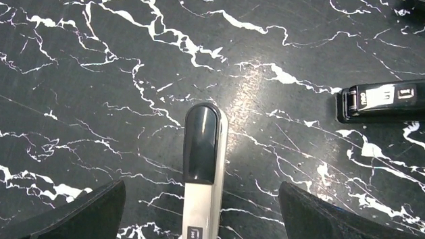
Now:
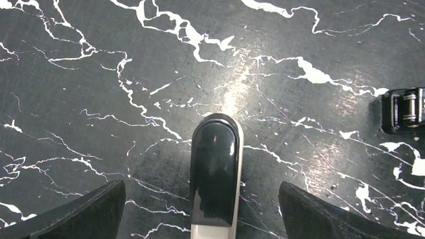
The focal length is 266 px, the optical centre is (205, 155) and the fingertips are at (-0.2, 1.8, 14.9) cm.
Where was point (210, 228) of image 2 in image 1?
[198, 186]
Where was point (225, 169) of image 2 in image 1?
[208, 140]
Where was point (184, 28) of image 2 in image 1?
[184, 41]
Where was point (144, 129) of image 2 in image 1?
[151, 118]
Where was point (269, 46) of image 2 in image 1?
[249, 55]
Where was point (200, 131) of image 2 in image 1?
[191, 112]
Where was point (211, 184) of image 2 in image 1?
[198, 151]
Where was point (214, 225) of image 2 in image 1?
[201, 183]
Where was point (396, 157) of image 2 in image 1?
[349, 141]
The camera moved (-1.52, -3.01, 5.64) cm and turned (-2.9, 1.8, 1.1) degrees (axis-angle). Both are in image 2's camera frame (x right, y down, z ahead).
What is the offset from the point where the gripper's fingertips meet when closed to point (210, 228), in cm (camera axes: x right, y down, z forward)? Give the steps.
In image 1: (198, 186)
Lens distortion: small
Corrected for the turn = (198, 186) rotated by (2.9, -1.8, -1.1) degrees = (190, 173)
Parallax in y = 173 - 228 = -55 px
Pixels from centre = 173 - 155 = 18 px
Depth = (focal length * move down - pixels from centre * move ahead) / parallax = (266 * (-3.01) - 18 * 5.64) / (-55) = (-800.66 - 101.52) / (-55) = -902.18 / (-55) = 16.4 cm
Right of the camera = (x - centre x) * depth / focal length = (210 - 205) * 16.4 / 266 = 0.3 cm
Down from the camera = (y - centre y) * depth / focal length = (228 - 155) * 16.4 / 266 = 4.5 cm
Offset = (right, down, depth) - fingertips = (0.3, 4.5, 16.4) - (-0.2, 1.8, 14.9) = (0.5, 2.7, 1.5) cm
Would the fingertips close on that exact spot? no
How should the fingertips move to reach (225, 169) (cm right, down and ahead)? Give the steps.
In image 1: (208, 140)
Lens distortion: small
Corrected for the turn = (208, 140) rotated by (2.9, -1.8, -1.1) degrees = (199, 126)
Parallax in y = 126 - 169 = -43 px
Pixels from centre = 126 - 155 = -29 px
Depth = (focal length * move down - pixels from centre * move ahead) / parallax = (266 * (-3.01) - (-29) * 5.64) / (-43) = (-800.66 - (-163.56)) / (-43) = -637.1 / (-43) = 14.8 cm
Right of the camera = (x - centre x) * depth / focal length = (225 - 205) * 14.8 / 266 = 1.1 cm
Down from the camera = (y - centre y) * depth / focal length = (169 - 155) * 14.8 / 266 = 0.8 cm
Offset = (right, down, depth) - fingertips = (1.1, 0.8, 14.8) - (-0.2, 1.8, 14.9) = (1.3, -1.0, -0.1) cm
Would the fingertips close on that exact spot? maybe
